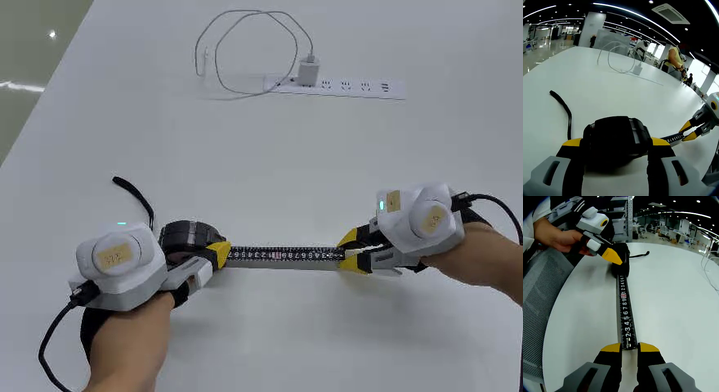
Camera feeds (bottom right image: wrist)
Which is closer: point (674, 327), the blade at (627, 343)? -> The blade at (627, 343).
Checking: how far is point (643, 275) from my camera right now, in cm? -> 23.9 cm.
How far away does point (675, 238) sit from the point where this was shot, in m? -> 2.881 m.
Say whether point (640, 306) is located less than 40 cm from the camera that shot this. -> Yes.
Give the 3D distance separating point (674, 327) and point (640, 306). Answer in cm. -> 8.1 cm.
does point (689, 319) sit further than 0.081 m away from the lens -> Yes.
